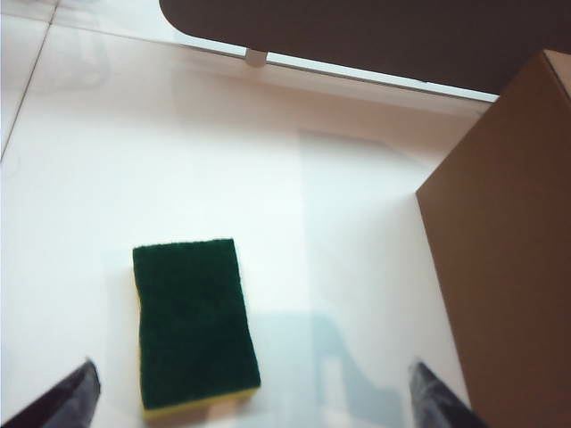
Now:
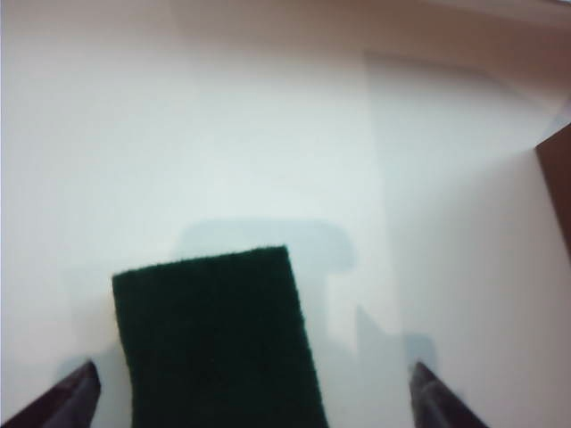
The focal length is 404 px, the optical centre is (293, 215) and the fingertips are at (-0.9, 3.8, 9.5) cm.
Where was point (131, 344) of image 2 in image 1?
[141, 286]
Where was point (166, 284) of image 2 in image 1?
[162, 254]
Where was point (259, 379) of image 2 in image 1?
[212, 308]
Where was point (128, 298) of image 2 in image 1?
[141, 261]
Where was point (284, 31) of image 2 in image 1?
[245, 115]
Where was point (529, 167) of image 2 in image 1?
[410, 206]
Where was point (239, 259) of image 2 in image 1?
[205, 244]
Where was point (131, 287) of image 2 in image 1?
[143, 255]
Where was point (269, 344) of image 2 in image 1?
[219, 290]
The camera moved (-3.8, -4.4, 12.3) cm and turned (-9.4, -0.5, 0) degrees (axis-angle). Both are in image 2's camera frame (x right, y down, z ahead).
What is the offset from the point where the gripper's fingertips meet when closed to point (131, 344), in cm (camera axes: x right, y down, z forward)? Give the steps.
Match in image 1: (141, 286)
Lens distortion: small
Without the rotation = (141, 286) rotated by (9.4, 0.5, 0) degrees = (147, 219)
Parallax in y = 219 - 344 = -125 px
Pixels from centre = 219 - 215 = 4 px
Depth = (focal length * move down - pixels from centre * move ahead) / parallax = (404 * (-4.4) - 4 * 12.3) / (-125) = (-1777.6 - 49.2) / (-125) = -1826.8 / (-125) = 14.6 cm
Right of the camera = (x - centre x) * depth / focal length = (131 - 293) * 14.6 / 404 = -5.9 cm
Down from the camera = (y - centre y) * depth / focal length = (344 - 215) * 14.6 / 404 = 4.7 cm
Offset = (right, down, depth) - fingertips = (-5.9, 4.7, 14.6) - (-0.9, 3.8, 9.5) = (-5.0, 0.9, 5.1) cm
Between the fingers? no
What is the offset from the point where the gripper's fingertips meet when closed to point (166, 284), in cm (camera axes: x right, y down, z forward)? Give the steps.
Match in image 1: (162, 254)
Lens distortion: small
Without the rotation = (162, 254) rotated by (9.4, 0.5, 0) degrees = (166, 188)
Parallax in y = 188 - 284 = -96 px
Pixels from centre = 188 - 215 = -27 px
Depth = (focal length * move down - pixels from centre * move ahead) / parallax = (404 * (-4.4) - (-27) * 12.3) / (-96) = (-1777.6 - (-332.1)) / (-96) = -1445.5 / (-96) = 15.1 cm
Right of the camera = (x - centre x) * depth / focal length = (166 - 293) * 15.1 / 404 = -4.7 cm
Down from the camera = (y - centre y) * depth / focal length = (284 - 215) * 15.1 / 404 = 2.6 cm
Offset = (right, down, depth) - fingertips = (-4.7, 2.6, 15.1) - (-0.9, 3.8, 9.5) = (-3.8, -1.2, 5.6) cm
Between the fingers? no
